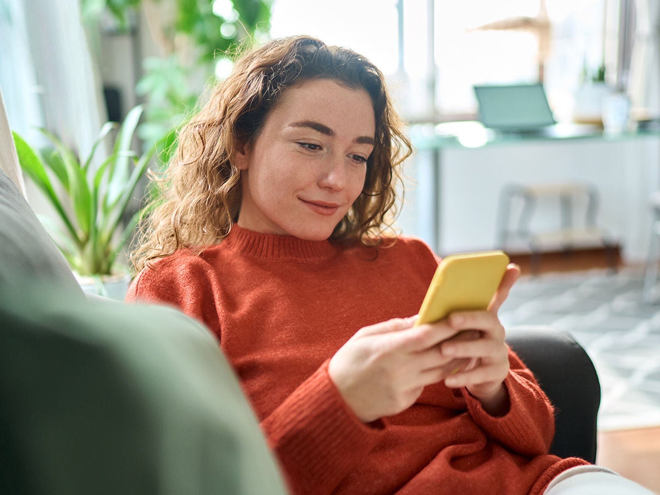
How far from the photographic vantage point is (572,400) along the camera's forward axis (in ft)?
3.67

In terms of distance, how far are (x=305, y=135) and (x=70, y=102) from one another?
6.35 feet

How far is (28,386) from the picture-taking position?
0.38 metres

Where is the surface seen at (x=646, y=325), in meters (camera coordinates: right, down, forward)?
(1.49, 0.37, 3.13)

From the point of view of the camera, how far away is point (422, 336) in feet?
2.29

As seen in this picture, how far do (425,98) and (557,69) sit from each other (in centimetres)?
99

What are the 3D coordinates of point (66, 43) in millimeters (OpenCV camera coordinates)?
(-1014, -787, 2582)

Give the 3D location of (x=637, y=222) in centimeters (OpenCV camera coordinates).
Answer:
(212, -17, 458)

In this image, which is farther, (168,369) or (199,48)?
(199,48)

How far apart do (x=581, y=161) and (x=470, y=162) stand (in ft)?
2.65

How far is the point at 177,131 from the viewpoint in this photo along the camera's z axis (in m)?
1.28

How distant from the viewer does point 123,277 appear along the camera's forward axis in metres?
1.70

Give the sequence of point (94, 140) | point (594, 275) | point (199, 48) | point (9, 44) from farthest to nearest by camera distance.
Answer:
point (594, 275)
point (199, 48)
point (94, 140)
point (9, 44)

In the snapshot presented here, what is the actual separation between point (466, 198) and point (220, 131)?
371 cm

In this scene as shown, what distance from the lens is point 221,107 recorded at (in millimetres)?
1093

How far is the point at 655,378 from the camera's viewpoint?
8.24 feet

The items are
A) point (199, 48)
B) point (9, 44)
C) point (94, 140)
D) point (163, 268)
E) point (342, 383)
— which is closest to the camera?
point (342, 383)

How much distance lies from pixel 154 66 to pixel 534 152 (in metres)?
2.68

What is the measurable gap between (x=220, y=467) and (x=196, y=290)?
2.01ft

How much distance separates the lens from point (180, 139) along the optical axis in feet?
3.97

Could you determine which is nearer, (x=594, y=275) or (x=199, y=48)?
(x=199, y=48)

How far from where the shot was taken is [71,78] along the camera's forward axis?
2611 mm

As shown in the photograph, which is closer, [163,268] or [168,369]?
[168,369]
